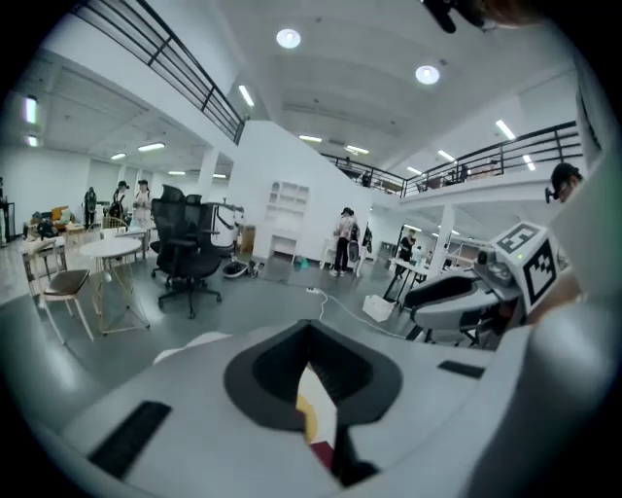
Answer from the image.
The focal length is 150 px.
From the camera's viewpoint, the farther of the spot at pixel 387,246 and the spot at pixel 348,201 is the spot at pixel 387,246.
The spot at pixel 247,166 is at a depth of 3.28 meters.
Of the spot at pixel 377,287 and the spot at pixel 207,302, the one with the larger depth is the spot at pixel 377,287.
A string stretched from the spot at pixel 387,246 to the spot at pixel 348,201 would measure 3.69 meters.
